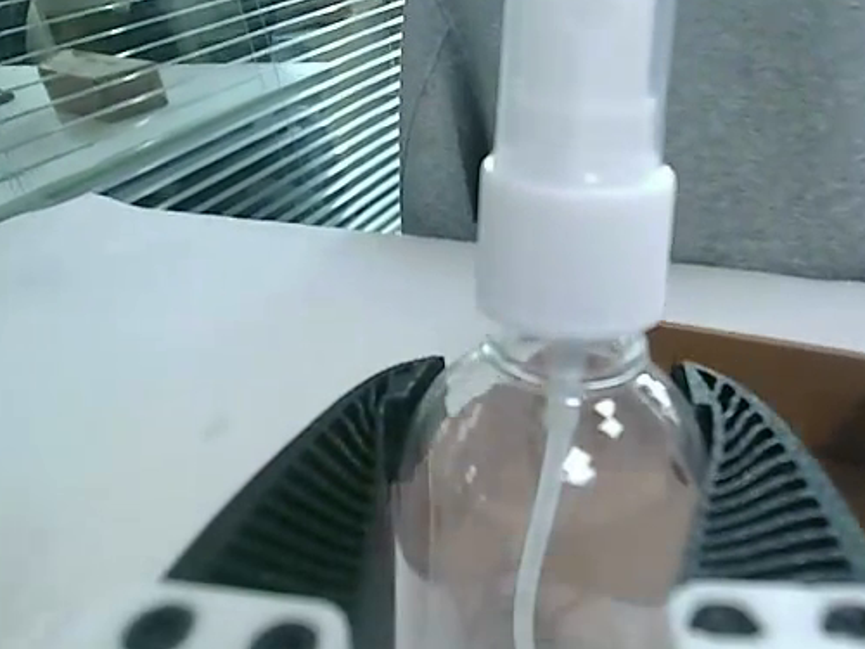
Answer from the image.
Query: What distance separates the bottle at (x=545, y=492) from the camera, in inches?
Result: About 3.9 in.
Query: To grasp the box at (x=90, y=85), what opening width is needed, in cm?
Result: About 6.8 cm.
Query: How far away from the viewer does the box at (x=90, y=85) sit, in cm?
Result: About 84.9 cm.
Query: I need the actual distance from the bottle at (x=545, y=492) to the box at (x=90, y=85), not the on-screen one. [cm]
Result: About 92.1 cm.
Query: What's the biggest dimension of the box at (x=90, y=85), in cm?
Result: About 13.0 cm.
